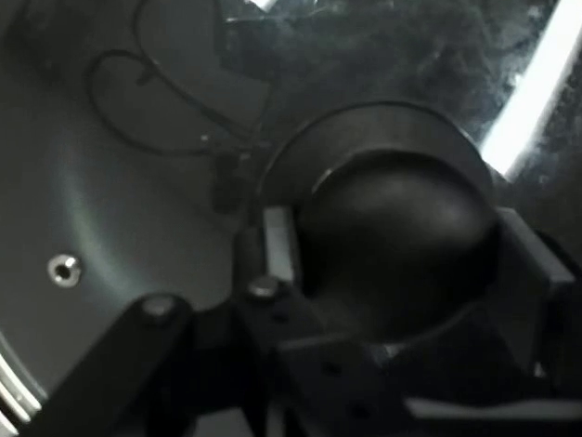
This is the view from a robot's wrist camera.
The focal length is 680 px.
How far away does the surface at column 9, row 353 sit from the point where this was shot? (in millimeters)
195 mm
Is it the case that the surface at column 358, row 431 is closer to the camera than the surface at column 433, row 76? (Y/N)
Y
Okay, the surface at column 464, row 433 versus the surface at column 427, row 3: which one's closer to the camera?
The surface at column 464, row 433
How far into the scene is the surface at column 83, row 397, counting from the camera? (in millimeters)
97 mm
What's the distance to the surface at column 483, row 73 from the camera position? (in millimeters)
196 mm
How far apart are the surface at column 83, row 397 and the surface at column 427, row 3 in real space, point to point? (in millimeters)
144 mm
